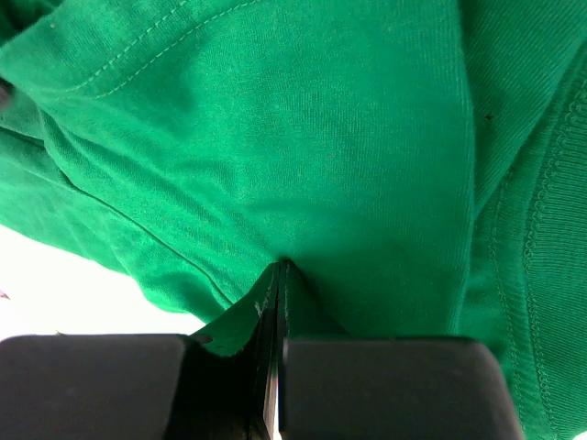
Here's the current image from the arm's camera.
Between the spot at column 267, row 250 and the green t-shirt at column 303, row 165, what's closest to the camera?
The green t-shirt at column 303, row 165

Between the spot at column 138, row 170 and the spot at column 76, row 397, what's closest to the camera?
The spot at column 76, row 397

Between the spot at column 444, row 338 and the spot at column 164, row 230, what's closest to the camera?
The spot at column 444, row 338

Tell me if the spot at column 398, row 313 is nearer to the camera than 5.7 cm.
Nope

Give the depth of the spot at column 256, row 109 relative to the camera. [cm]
About 9.9 cm

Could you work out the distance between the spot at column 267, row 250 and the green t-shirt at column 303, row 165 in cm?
About 4.6 cm

